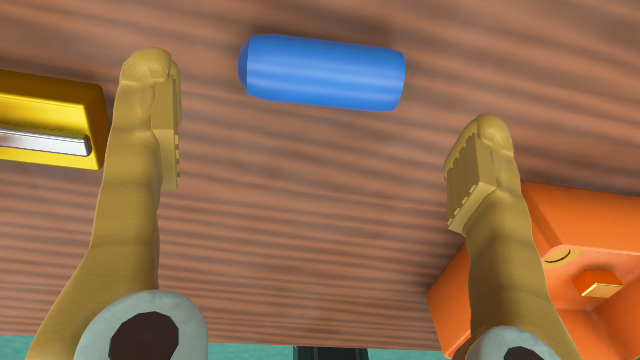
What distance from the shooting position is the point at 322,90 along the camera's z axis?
13.9 centimetres

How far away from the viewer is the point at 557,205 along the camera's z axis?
197mm

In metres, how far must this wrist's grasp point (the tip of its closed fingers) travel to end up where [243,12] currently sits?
0.05

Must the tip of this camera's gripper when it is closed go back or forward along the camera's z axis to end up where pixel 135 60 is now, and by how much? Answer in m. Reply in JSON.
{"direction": "back", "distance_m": 0.027}

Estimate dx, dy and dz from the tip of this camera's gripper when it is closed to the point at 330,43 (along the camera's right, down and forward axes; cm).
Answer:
(0.2, -2.9, 0.6)

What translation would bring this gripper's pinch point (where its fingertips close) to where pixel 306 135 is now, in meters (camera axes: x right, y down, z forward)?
(-0.009, 0.001, 0.049)

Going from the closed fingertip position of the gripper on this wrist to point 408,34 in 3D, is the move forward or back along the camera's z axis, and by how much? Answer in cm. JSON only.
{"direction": "forward", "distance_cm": 1.8}

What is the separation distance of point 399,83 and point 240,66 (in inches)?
2.42

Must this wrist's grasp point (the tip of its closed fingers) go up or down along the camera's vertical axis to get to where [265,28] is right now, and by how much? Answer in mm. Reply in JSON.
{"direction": "up", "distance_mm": 38}

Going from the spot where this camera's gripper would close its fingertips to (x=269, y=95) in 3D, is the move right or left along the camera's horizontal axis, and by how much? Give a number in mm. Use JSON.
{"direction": "left", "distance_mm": 22}

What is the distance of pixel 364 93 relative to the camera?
14.1 cm

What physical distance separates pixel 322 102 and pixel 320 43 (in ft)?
0.07

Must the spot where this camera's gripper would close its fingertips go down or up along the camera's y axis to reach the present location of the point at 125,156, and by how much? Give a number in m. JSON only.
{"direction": "down", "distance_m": 0.018}

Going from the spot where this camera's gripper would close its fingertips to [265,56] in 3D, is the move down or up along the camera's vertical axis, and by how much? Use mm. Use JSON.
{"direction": "up", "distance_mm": 22}

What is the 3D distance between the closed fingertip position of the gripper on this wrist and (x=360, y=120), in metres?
0.05

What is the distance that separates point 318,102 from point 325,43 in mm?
22

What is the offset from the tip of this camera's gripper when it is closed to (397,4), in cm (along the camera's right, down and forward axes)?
(2.9, -4.6, 1.0)

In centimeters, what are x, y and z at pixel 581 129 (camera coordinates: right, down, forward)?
(13.8, -2.7, 19.1)

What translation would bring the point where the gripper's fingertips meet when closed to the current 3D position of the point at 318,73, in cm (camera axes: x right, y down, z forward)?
(-0.2, -1.7, 0.2)

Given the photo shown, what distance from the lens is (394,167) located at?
0.658 feet
